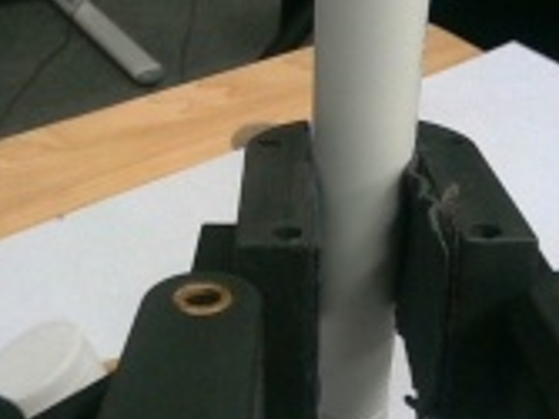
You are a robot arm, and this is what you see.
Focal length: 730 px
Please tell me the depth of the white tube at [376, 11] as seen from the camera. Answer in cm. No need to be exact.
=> 8cm.
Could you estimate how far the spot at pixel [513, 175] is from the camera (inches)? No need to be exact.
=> 17in.
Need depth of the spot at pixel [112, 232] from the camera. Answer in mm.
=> 351mm.
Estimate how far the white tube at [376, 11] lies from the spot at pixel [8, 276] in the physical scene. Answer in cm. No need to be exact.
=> 28cm.
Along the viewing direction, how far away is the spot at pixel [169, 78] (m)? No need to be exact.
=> 1.61m.
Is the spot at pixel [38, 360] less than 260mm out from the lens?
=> Yes.
